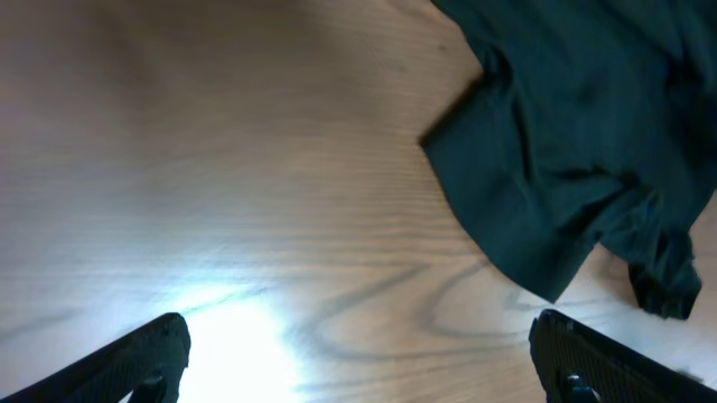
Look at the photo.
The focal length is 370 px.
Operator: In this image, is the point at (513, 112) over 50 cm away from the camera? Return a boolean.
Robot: False
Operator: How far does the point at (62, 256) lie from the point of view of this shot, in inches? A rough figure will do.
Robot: Approx. 7 in.
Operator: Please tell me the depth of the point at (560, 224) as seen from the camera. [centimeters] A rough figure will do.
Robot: Approx. 34 cm.
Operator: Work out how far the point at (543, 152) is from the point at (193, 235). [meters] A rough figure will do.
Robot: Approx. 0.29 m.
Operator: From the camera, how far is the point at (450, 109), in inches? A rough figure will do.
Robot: Approx. 11 in.
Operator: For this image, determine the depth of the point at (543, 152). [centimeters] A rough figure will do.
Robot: Approx. 32 cm.
